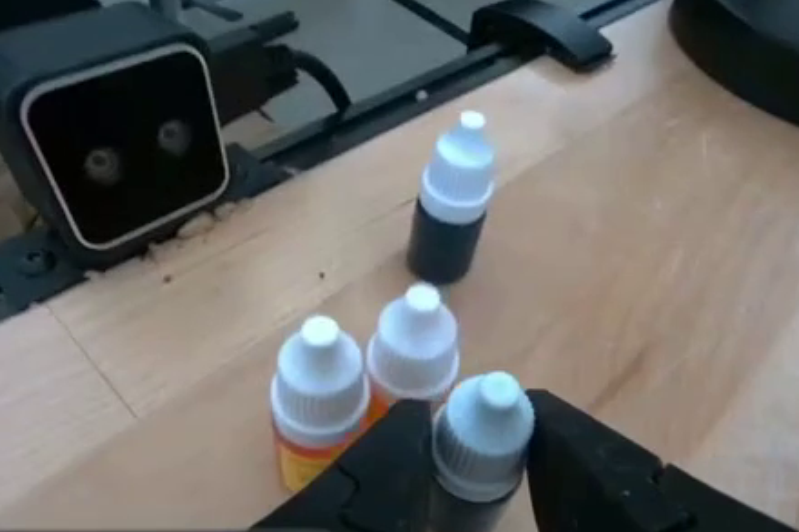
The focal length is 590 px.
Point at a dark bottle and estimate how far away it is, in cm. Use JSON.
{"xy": [460, 171], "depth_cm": 13.7}
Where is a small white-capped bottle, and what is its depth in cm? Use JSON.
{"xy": [318, 393], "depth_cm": 9.7}
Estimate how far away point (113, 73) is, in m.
0.125
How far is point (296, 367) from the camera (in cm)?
9.6
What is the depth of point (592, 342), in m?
0.160
